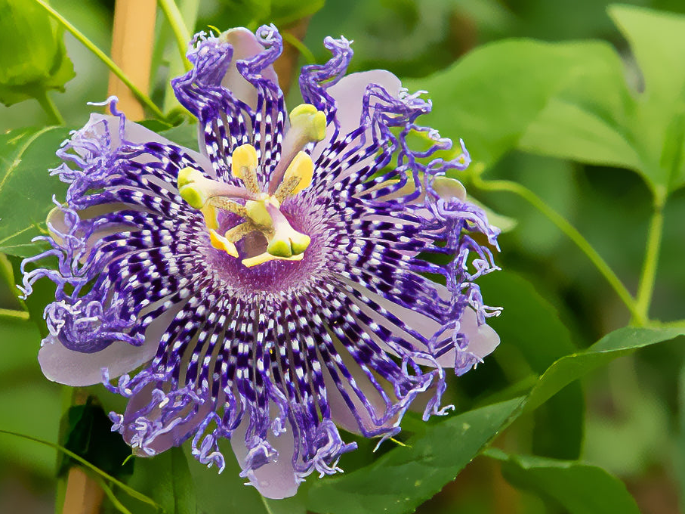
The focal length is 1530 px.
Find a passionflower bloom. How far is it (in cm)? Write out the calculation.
Position in the image: (267, 262)
Edge pixels: (48, 307), (487, 221)
Apparent span = sqrt((487 - 48)**2 + (307 - 221)**2) = 447 px
Physical span ~ 7.8 cm
Distance from the camera = focal length * physical span / apparent span = 1530 * 7.8 / 447 = 26.7 cm
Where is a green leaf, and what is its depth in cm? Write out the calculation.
Position in the image: (411, 466)
Edge pixels: (316, 512), (523, 401)
Apparent span = sqrt((523 - 316)**2 + (512 - 401)**2) = 235 px
Physical span ~ 4.2 cm
Distance from the camera = focal length * physical span / apparent span = 1530 * 4.2 / 235 = 27.3 cm
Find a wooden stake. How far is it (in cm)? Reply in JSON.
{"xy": [134, 29], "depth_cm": 29.1}
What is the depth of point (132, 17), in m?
0.291
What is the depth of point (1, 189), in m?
0.279
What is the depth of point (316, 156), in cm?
27.5
